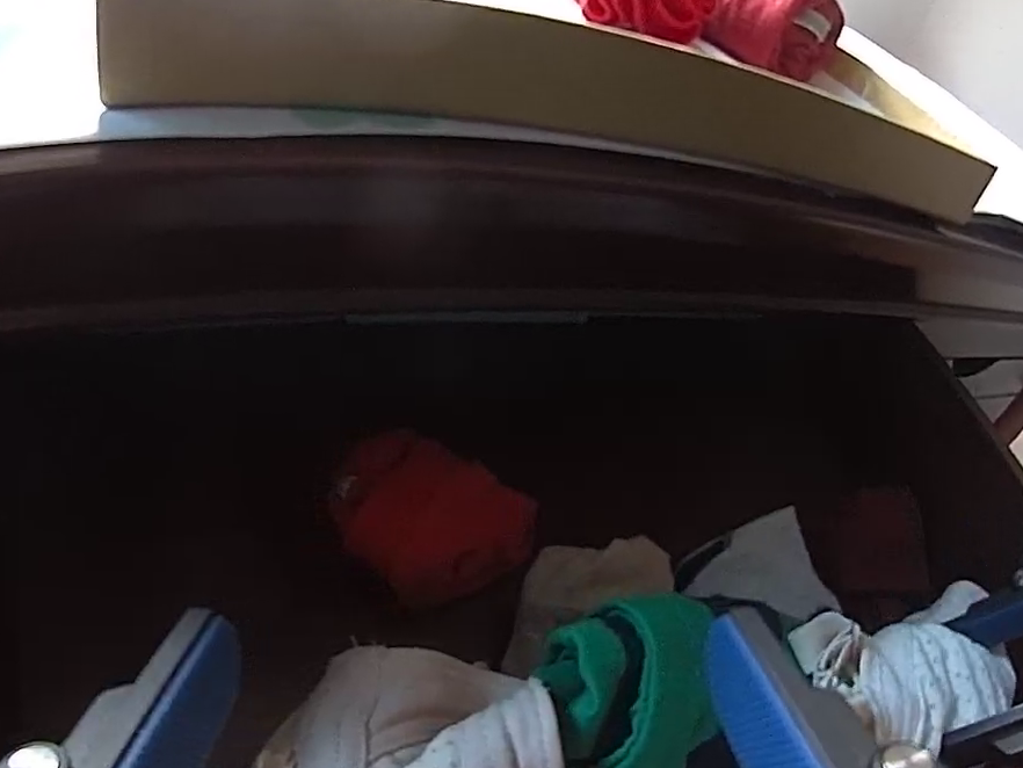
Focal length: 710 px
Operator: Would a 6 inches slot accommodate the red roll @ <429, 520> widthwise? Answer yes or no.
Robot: Yes
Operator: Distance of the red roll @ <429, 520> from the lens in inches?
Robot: Approx. 9.3 inches
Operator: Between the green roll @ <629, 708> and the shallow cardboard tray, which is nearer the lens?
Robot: The shallow cardboard tray
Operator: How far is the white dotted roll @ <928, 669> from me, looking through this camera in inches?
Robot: Approx. 7.5 inches
